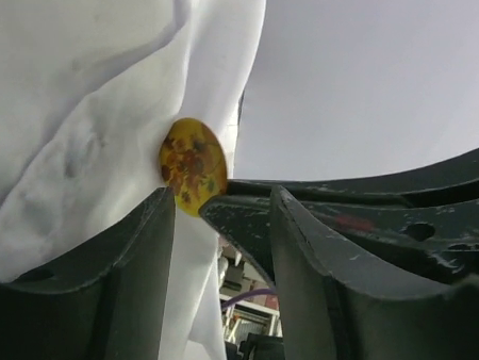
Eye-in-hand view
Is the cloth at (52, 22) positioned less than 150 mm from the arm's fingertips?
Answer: Yes.
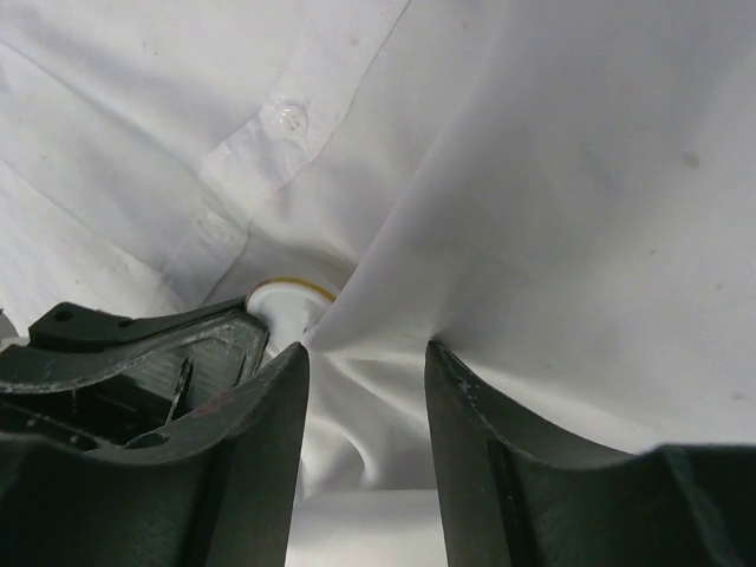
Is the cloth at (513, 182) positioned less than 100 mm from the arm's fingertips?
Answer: Yes.
